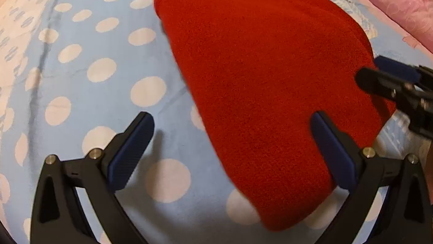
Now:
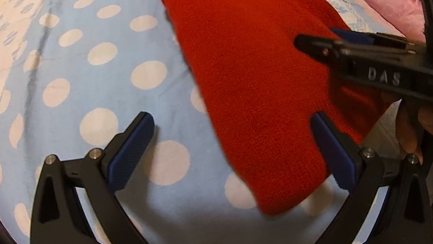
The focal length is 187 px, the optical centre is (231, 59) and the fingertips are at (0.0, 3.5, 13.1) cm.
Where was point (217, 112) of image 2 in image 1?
[215, 132]
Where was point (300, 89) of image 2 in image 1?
[300, 102]
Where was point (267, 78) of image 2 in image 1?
[266, 93]
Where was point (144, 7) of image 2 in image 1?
[143, 19]
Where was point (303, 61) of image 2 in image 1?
[305, 74]
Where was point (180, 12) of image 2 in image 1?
[176, 25]
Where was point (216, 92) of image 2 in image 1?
[214, 110]
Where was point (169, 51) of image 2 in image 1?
[168, 67]
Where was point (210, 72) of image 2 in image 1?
[208, 89]
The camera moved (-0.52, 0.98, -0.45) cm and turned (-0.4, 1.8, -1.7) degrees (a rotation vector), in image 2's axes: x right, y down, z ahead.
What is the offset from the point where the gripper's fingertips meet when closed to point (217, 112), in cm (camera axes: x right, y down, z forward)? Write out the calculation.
Same point in image 1: (215, 132)
Lens distortion: too large to triangulate
Depth by eye ≈ 11.2 cm
Right of the camera = (x - centre x) · depth / focal length = (217 - 231) · 11.2 / 187 = -0.8 cm
Down from the camera = (y - centre y) · depth / focal length = (112 - 59) · 11.2 / 187 = 3.2 cm
Offset = (right, down, depth) - fingertips = (-0.8, 3.2, 11.2) - (0.0, 3.5, 13.1) = (-0.8, -0.3, -1.9) cm
Would closing now pinch that exact spot? yes
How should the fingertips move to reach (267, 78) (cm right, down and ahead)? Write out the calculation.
Same point in image 1: (266, 93)
Lens distortion: too large to triangulate
Depth by eye ≈ 11.2 cm
Right of the camera = (x - centre x) · depth / focal length = (267 - 231) · 11.2 / 187 = 2.2 cm
Down from the camera = (y - centre y) · depth / focal length = (78 - 59) · 11.2 / 187 = 1.1 cm
Offset = (right, down, depth) - fingertips = (2.2, 1.1, 11.2) - (0.0, 3.5, 13.1) = (2.2, -2.4, -1.9) cm
Would closing now pinch that exact spot? no
